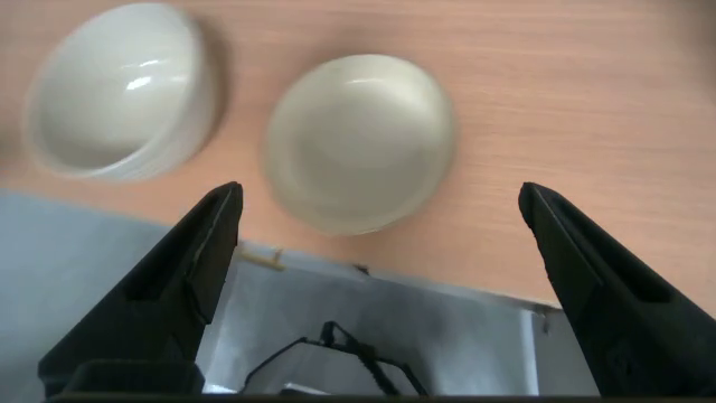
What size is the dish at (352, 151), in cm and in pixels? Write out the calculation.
Actual size ≈ 15.4 cm
Endpoints: (302, 219), (416, 66)
Size in the image = √((416 − 302)² + (219 − 66)²) = 191 px
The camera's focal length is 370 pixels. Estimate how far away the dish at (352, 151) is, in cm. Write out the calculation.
Depth = focal length × actual size / size in the image = 370 × 15.4 / 191 = 29.8 cm
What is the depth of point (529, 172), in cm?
26.2
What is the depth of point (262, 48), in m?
0.361
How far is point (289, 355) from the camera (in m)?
1.009
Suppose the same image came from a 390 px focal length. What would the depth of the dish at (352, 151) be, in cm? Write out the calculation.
Depth = focal length × actual size / size in the image = 390 × 15.4 / 191 = 31.4 cm
